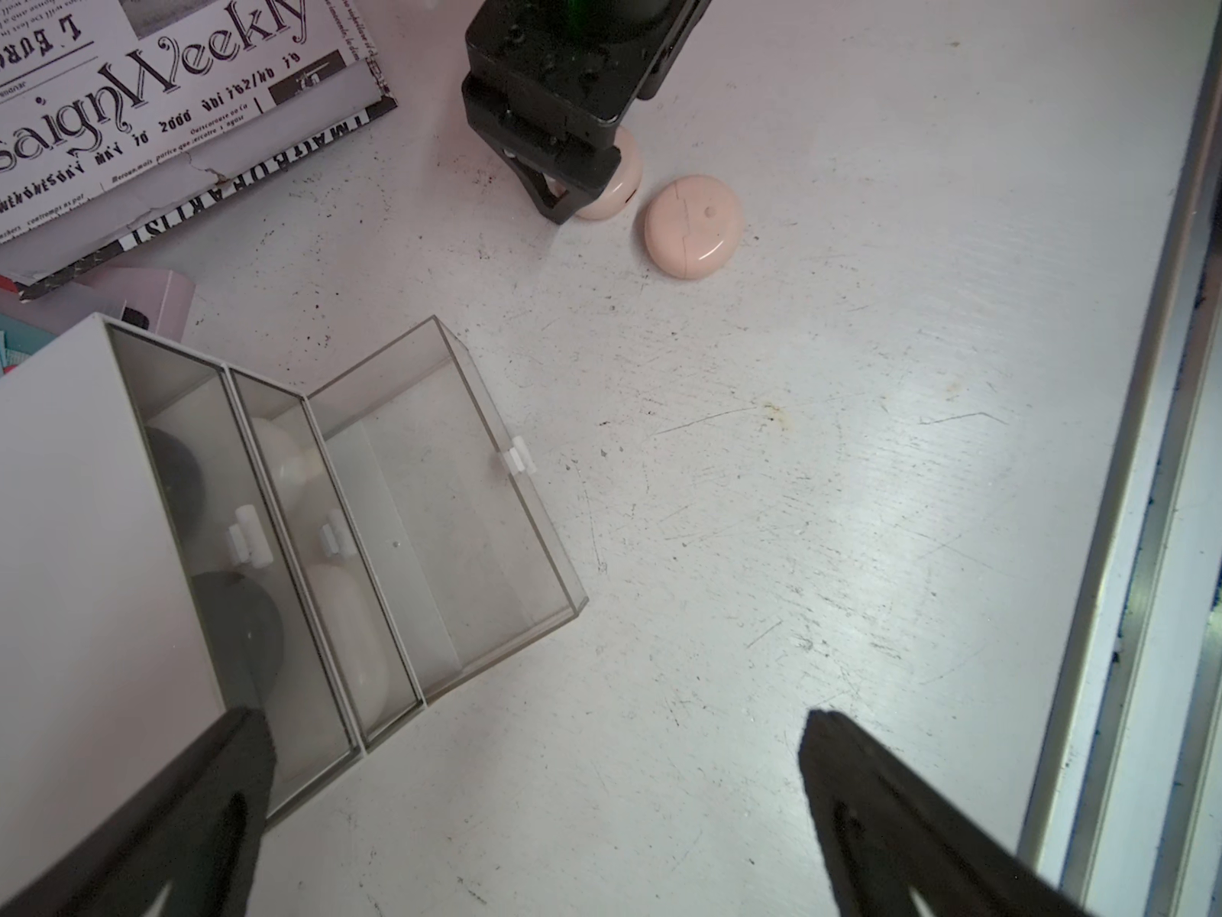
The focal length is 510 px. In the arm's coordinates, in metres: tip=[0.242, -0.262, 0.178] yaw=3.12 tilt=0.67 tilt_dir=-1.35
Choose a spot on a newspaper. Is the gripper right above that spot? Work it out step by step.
Newspaper: at (30, 100)
Spot straight below the gripper: (621, 618)
Offset right in the image ≈ -0.304 m
Offset up in the image ≈ 0.256 m
Image right, in the arm's axes = (cos(yaw), sin(yaw)) = (cos(3.12), sin(3.12)) = (-1.000, 0.022)
Image up, in the arm's axes = (-sin(yaw), cos(yaw)) = (-0.022, -1.000)
Move = offset right × image right + offset up × image up = -0.304 × (-1.000, 0.022) + 0.256 × (-0.022, -1.000) = (0.298, -0.263) m
Goal = tip + move = (0.242, -0.262) + (0.298, -0.263) = (0.540, -0.525) m
Length of the move = √(0.298² + (-0.263)²) = 0.397 m
Lined up (within 0.02 m)? 0.397 ≥ 0.02, so no
